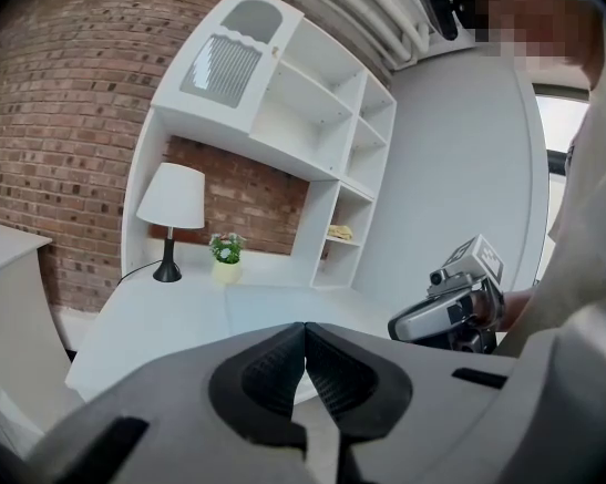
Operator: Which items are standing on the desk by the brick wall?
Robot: A lamp and a potted plant
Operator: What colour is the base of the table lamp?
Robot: Black
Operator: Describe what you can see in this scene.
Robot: A white desk with shelves and a cabinet above it stands against a brick wall, holding a table lamp and a small potted plant. A gripper's dark jaws are at the bottom of the view. On the right, a person is holding another gripper-like device.
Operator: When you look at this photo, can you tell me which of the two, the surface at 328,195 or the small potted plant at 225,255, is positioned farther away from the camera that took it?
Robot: the surface at 328,195
